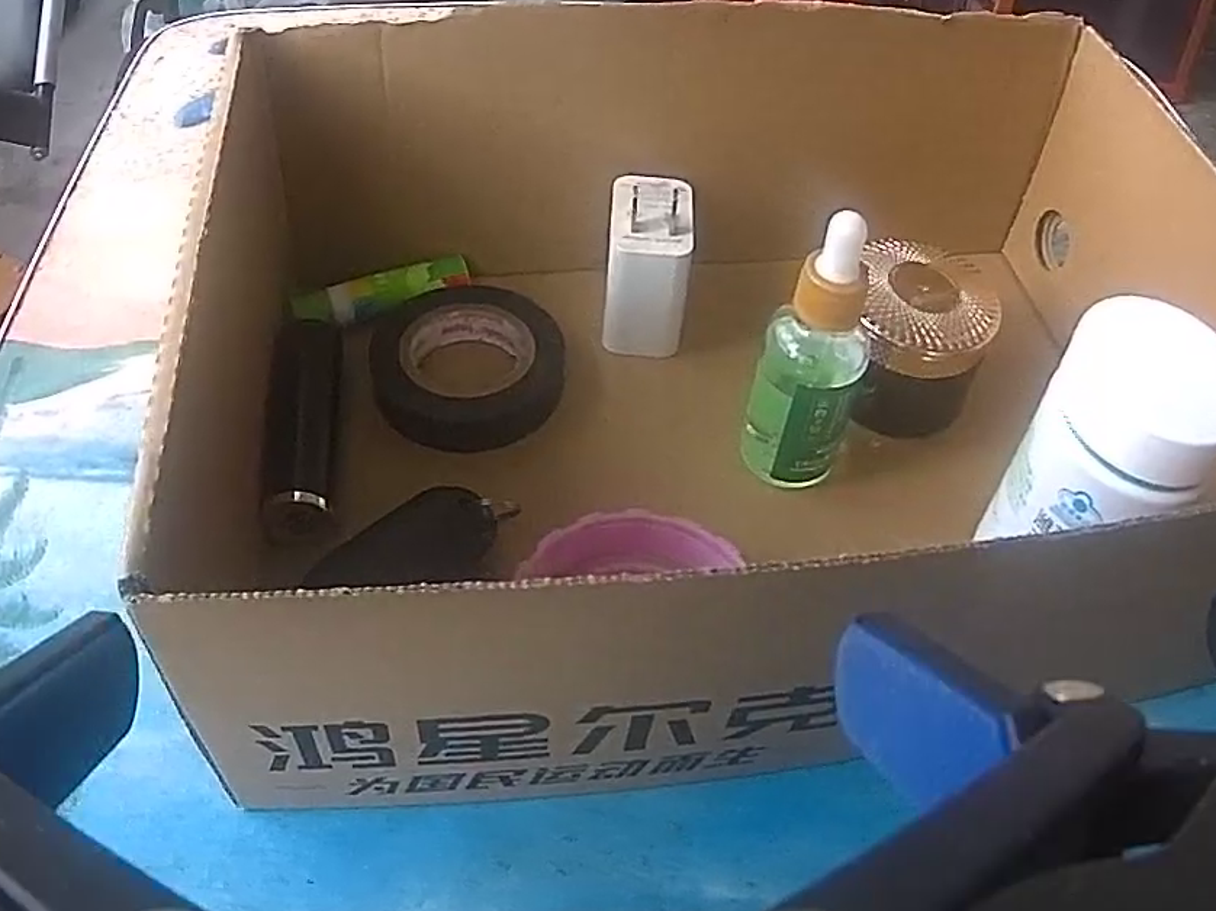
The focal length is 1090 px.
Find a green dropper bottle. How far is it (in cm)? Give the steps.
Pixel: (804, 373)
Edge pixels: (764, 334), (868, 364)
Span in the image = sqrt((868 - 764)**2 + (364 - 334)**2) = 108 px
Physical span ~ 3.4 cm
Depth = focal length * physical span / span in the image = 1090 * 3.4 / 108 = 34.3 cm
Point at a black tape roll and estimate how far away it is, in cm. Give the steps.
Pixel: (466, 366)
Edge pixels: (369, 369), (566, 369)
Span in the image = 566 - 369 = 197 px
Physical span ~ 6.7 cm
Depth = focal length * physical span / span in the image = 1090 * 6.7 / 197 = 37.1 cm
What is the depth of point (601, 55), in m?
0.358
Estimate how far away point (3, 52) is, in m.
0.958
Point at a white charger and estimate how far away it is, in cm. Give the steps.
Pixel: (646, 267)
Edge pixels: (643, 357), (655, 176)
Span in the image = sqrt((655 - 643)**2 + (357 - 176)**2) = 181 px
Physical span ~ 6.5 cm
Depth = focal length * physical span / span in the image = 1090 * 6.5 / 181 = 39.1 cm
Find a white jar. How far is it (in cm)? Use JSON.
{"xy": [1129, 418], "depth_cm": 22.9}
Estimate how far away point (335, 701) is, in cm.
21.6
